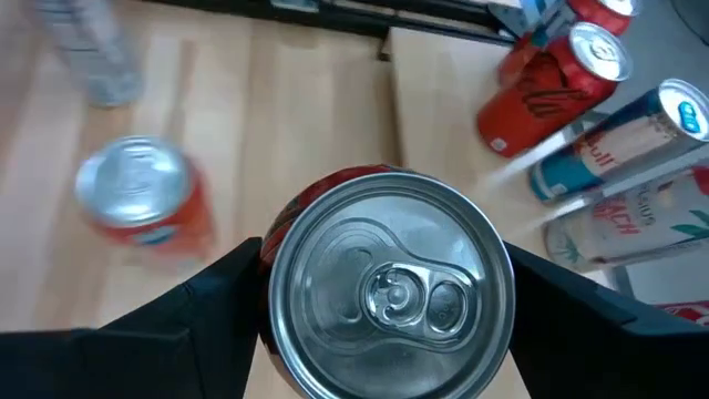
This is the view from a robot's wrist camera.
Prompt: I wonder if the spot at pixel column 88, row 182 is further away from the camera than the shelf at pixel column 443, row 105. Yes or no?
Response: No

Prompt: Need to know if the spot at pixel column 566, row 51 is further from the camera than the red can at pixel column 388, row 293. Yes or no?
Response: Yes

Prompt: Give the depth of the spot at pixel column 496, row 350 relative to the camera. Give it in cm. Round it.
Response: 8

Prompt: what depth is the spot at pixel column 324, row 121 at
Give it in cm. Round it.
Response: 38

